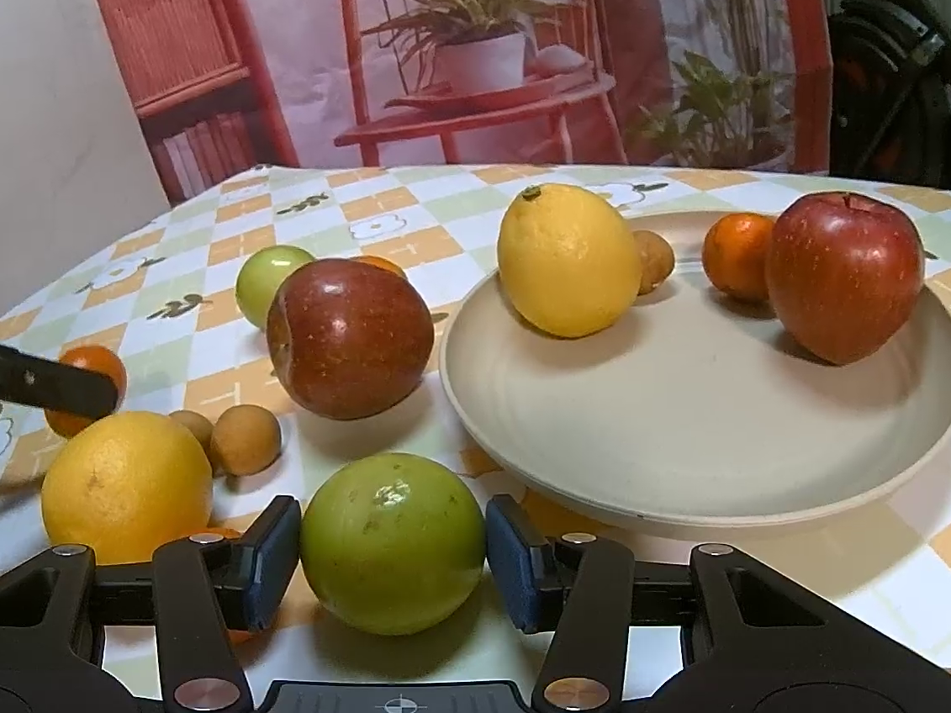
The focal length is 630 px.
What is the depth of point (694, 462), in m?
0.178
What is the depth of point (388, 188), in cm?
50.2
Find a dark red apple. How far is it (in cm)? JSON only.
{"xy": [844, 256], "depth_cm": 16.1}
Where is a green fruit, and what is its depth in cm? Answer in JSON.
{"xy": [391, 532], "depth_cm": 12.6}
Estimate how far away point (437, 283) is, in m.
0.335
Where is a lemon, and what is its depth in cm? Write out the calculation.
Location: (569, 263)
Opposite edges: (542, 184), (592, 333)
Size in the image = √((592 - 542)² + (333 - 184)²) = 157 px
Actual size ≈ 6.0 cm
Distance from the camera = focal length · actual size / size in the image = 630 · 6.0 / 157 = 24.1 cm
